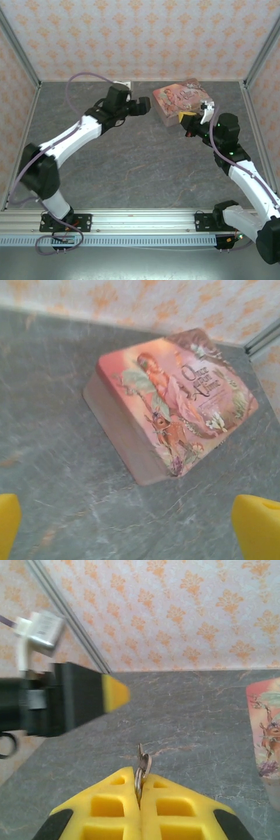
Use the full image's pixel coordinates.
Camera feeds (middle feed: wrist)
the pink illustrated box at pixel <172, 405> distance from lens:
311 mm.
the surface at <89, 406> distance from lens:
345 mm.
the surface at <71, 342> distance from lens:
382 mm.
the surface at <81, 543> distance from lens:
267 mm.
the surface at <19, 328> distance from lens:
344 mm.
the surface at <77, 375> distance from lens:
360 mm.
